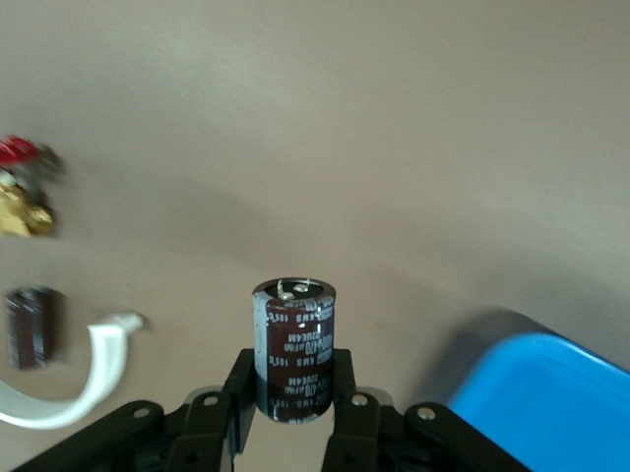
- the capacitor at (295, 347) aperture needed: 0.028 m.
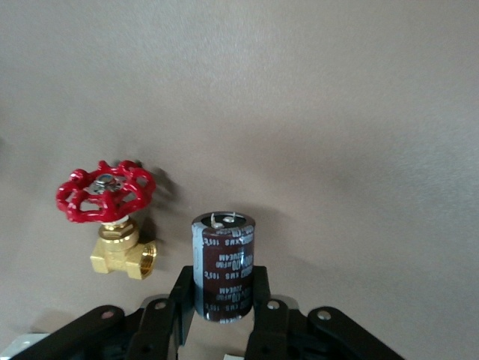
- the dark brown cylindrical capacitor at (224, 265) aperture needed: 0.029 m.
